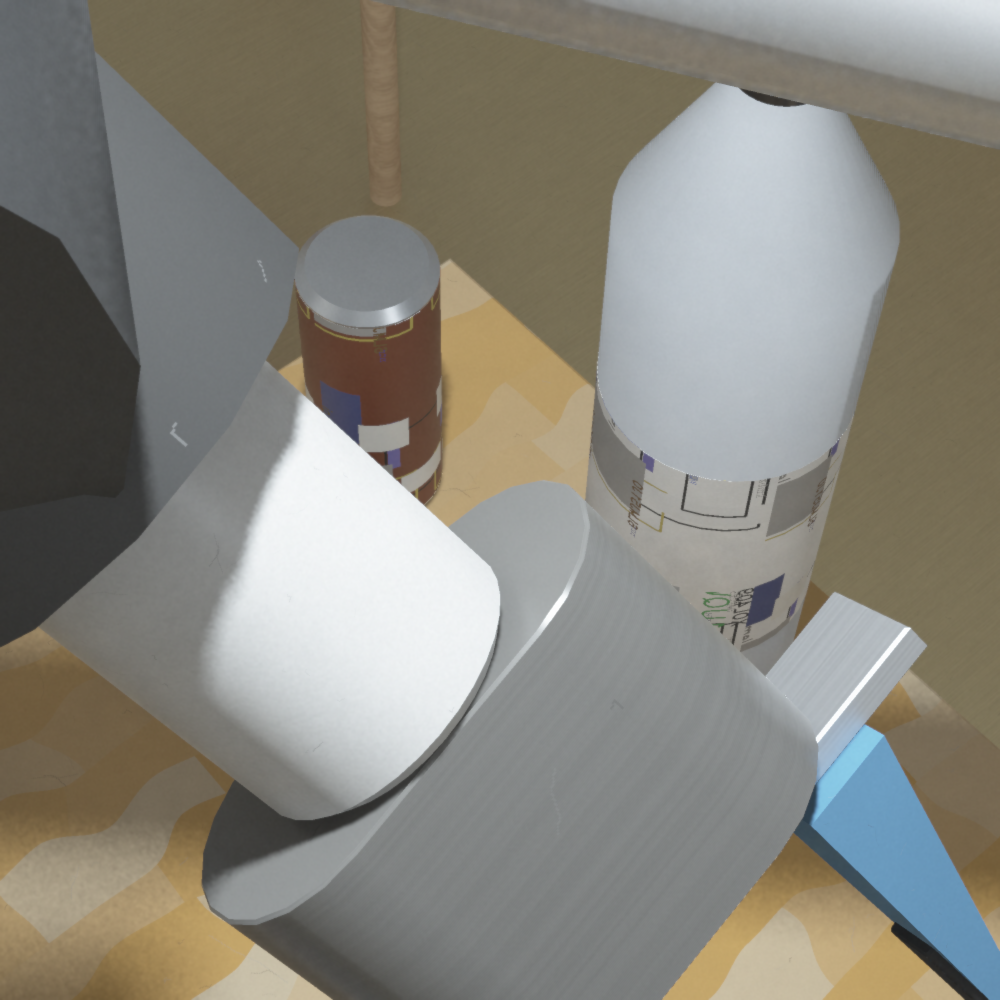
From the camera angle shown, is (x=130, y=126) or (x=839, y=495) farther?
(x=839, y=495)

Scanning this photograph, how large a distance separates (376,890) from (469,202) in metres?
1.552

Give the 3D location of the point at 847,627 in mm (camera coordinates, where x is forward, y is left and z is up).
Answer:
(346, -58, -21)

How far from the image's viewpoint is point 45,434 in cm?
23.2

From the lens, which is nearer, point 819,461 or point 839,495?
point 819,461

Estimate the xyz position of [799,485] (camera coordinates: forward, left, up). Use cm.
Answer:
(68.2, -9.9, 0.5)

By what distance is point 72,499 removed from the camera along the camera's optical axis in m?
0.243

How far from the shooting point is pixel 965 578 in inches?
63.10

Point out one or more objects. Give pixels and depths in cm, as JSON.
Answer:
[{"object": "can", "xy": [376, 342], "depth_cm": 74.1}]

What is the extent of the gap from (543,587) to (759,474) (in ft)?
1.229

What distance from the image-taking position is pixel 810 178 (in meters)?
0.585

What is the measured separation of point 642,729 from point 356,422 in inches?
19.17

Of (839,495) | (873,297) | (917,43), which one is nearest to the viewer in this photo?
(917,43)

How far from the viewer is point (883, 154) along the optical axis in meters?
1.853

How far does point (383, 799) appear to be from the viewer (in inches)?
11.55

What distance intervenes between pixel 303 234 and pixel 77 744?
105.5 centimetres

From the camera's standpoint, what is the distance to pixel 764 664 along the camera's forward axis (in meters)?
0.787

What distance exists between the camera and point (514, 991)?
30.7cm
